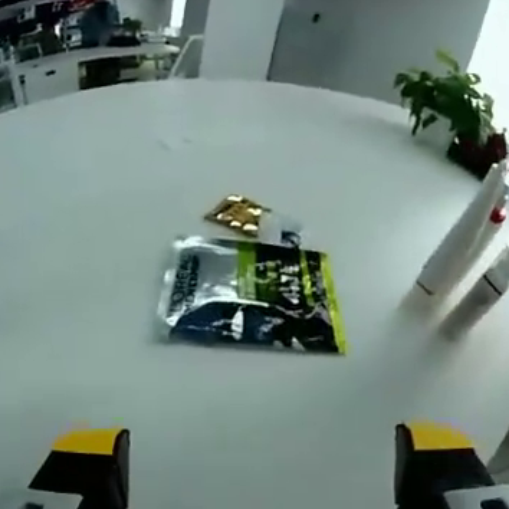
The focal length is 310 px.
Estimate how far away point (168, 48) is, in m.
1.863
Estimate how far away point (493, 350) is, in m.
0.279
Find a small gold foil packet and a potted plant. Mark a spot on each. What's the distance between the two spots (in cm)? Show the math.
Small gold foil packet: at (236, 212), depth ≈ 34.8 cm
Potted plant: at (433, 97), depth ≈ 70.0 cm
Gap in the image plane ≈ 78.5 cm
Depth gap = 70.0 - 34.8 = 35.2 cm
Total distance = √(gap in the image plane² + depth gap²) = √(78.5² + 35.2²) = 86.0 cm
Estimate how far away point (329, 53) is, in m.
2.329
